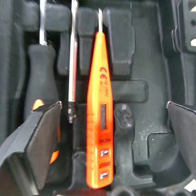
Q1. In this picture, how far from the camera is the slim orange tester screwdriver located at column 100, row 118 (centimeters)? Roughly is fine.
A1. 11 cm

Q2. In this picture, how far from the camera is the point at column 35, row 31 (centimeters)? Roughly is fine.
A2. 12 cm

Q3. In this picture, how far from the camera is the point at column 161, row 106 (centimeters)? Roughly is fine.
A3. 13 cm

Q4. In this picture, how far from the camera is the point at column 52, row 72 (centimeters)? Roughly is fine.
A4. 12 cm

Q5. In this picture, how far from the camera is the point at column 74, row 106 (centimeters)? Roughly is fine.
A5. 12 cm

